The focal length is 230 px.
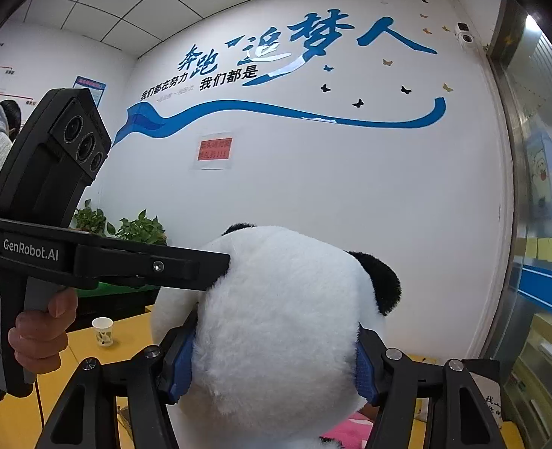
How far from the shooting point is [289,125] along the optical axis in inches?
39.35

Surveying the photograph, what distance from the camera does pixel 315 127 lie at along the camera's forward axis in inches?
37.28

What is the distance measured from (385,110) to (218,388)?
1.04 m

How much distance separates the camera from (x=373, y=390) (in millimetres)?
59

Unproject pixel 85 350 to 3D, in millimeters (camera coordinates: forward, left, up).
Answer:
(415, 548, -346)

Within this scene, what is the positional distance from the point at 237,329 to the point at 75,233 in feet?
0.25

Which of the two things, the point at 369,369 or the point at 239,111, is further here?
the point at 239,111

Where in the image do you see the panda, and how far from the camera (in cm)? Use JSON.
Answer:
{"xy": [274, 324], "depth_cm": 8.7}

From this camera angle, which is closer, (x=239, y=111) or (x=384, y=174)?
(x=384, y=174)

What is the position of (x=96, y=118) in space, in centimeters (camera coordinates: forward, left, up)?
(9.5, 10.4, 6.6)

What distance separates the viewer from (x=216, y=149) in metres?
1.18

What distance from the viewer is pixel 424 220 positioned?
0.74 m

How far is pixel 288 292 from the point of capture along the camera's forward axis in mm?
93

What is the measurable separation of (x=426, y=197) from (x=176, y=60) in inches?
80.81

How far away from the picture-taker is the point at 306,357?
0.08 metres

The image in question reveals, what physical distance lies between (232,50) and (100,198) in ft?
6.04

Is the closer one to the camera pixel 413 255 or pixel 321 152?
pixel 413 255

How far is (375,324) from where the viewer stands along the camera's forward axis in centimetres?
10.6

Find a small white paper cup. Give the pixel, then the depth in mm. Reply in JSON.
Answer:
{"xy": [103, 332], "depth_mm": 471}
